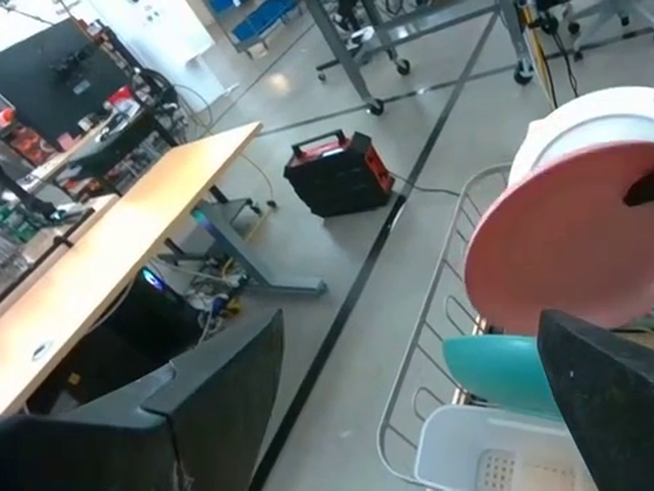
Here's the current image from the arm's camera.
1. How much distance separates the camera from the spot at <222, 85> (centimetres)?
Around 551.1 centimetres
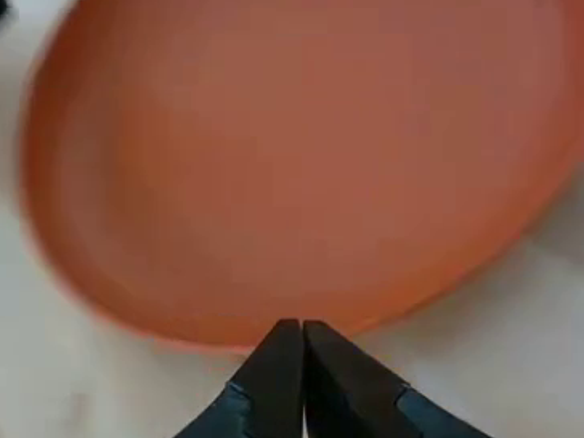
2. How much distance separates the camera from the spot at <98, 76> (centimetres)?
Around 21.8 centimetres
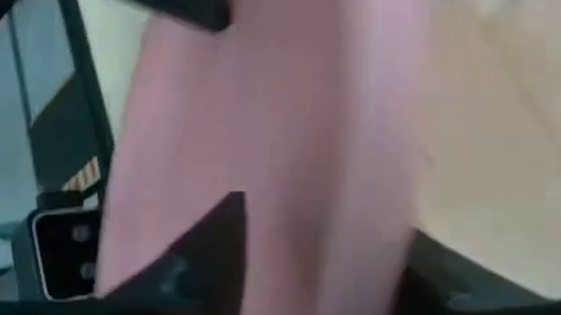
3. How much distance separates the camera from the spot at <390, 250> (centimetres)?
Around 7.7 centimetres
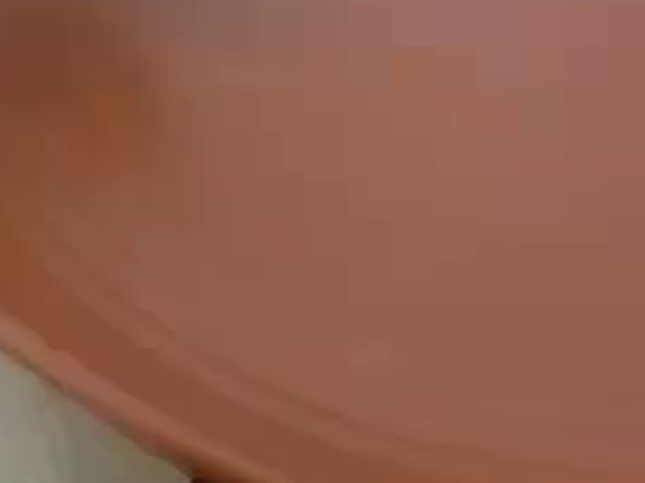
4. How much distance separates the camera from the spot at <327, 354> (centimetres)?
Around 10.0 centimetres
